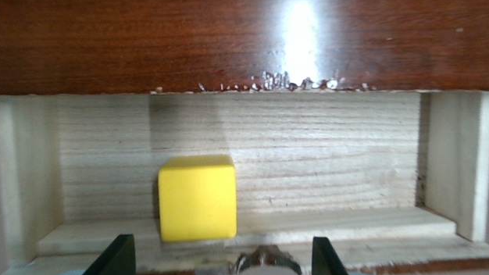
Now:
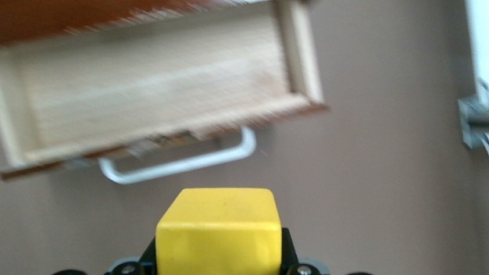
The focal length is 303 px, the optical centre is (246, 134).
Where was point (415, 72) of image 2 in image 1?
out of view
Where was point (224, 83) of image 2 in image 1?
[333, 174]
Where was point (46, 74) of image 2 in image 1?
[89, 119]
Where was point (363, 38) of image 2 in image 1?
hidden
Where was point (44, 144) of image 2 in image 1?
[65, 216]
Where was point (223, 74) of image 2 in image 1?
[334, 162]
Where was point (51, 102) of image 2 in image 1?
[87, 160]
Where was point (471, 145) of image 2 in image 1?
out of view
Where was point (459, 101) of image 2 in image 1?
out of view
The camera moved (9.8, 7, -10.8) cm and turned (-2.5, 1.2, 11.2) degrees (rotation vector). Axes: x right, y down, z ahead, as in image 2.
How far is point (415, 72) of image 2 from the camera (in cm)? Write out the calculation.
In image 1: out of view, so can't triangulate
Depth ≈ 53.8 cm
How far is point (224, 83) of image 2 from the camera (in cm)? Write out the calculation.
In image 1: (333, 174)
Lens distortion: small
Corrected for the turn = (333, 174) rotated by (2.5, -1.2, -11.2) degrees = (331, 144)
Parallax in x = 331 - 224 = 107 px
Pixels from centre = 331 - 246 = 85 px
Depth = (focal length × move right - pixels from centre × move ahead) / parallax = (303 × 9.8 - 85 × (-10.8)) / 107 = (2969.4 - (-918)) / 107 = 3887.4 / 107 = 36.3 cm
